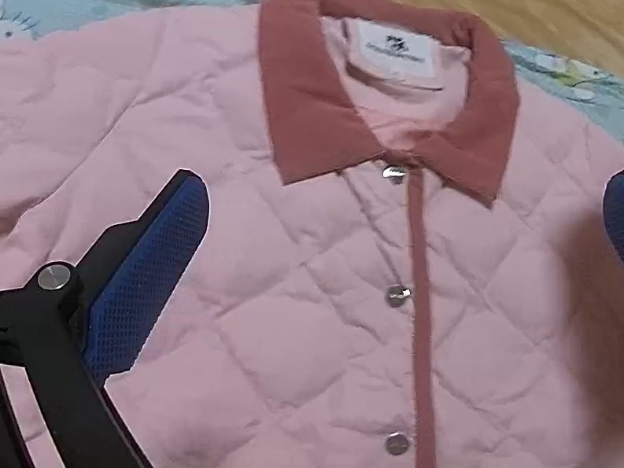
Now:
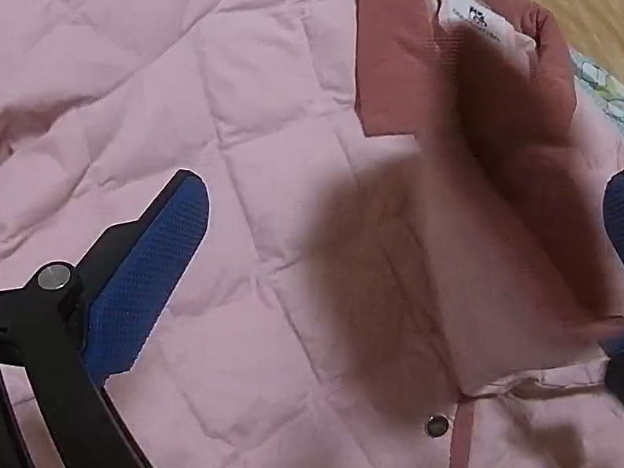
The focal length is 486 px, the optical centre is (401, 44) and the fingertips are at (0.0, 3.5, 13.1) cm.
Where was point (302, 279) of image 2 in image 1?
[242, 320]
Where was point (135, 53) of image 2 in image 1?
[71, 155]
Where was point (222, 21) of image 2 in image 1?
[140, 112]
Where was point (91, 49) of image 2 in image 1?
[35, 160]
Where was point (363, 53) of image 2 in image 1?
[272, 109]
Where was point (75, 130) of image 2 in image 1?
[32, 226]
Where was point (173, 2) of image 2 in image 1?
[96, 106]
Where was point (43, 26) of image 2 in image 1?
out of view
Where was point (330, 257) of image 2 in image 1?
[266, 297]
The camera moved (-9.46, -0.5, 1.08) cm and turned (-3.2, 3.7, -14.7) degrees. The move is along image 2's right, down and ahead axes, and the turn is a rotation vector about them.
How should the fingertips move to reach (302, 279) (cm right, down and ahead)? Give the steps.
Match in image 1: (242, 320)
Lens distortion: too large to triangulate
Depth ≈ 22.8 cm
Right of the camera ≈ -5.2 cm
Down from the camera ≈ 12.3 cm
From the fingertips = (right, down, depth) − fingertips = (-5.2, 12.3, 22.8) − (0.0, 3.5, 13.1) = (-5.2, 8.8, 9.7) cm
Is that point where the fingertips would close? no
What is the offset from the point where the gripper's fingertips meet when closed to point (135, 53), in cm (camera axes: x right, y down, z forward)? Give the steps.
Match in image 1: (71, 155)
Lens distortion: too large to triangulate
Depth ≈ 22.6 cm
Right of the camera ≈ -13.9 cm
Down from the camera ≈ 0.5 cm
From the fingertips = (right, down, depth) − fingertips = (-13.9, 0.5, 22.6) − (0.0, 3.5, 13.1) = (-13.9, -3.0, 9.5) cm
Is that point where the fingertips would close? no
